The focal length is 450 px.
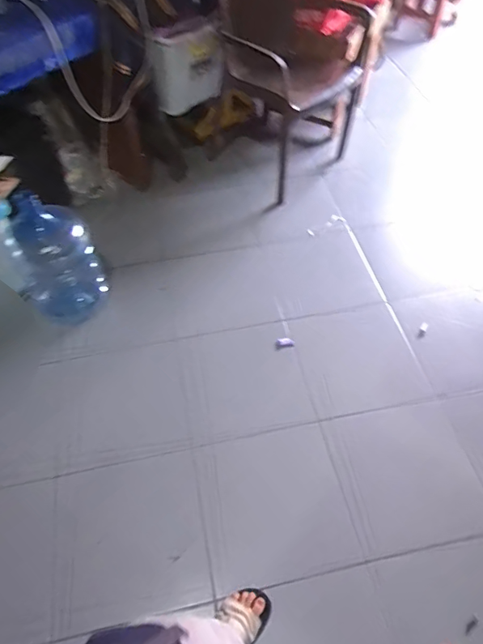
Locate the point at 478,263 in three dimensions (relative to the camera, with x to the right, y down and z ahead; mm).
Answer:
(1099, -271, 2097)

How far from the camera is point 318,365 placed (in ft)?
5.18

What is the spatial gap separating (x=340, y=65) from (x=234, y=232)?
0.93m

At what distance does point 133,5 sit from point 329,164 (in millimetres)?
1100

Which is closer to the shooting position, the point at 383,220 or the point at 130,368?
the point at 130,368

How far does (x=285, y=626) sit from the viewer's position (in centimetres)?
112.8

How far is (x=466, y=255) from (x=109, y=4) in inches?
70.22

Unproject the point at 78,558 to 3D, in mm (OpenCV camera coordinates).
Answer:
(-435, 631, 1224)

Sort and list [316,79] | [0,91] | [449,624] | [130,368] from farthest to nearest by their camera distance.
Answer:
[316,79]
[130,368]
[0,91]
[449,624]

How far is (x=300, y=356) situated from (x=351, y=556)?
0.64 m

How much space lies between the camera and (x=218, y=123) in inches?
83.81

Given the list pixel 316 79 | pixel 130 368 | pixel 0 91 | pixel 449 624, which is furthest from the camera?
pixel 316 79

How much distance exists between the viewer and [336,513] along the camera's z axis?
1.26 meters

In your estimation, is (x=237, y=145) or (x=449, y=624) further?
(x=237, y=145)

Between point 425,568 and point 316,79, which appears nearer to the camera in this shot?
point 425,568

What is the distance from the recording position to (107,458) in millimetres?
1359

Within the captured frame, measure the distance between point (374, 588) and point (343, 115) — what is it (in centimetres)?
199.7

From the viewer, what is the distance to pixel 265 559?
3.921 ft

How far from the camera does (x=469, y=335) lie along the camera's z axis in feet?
5.40

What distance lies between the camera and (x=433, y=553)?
1.21 meters

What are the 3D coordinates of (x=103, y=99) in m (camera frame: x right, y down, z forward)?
(-0.509, -0.824, 1.657)

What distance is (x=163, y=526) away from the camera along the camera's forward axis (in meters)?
1.26

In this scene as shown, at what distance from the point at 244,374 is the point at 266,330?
0.20 meters
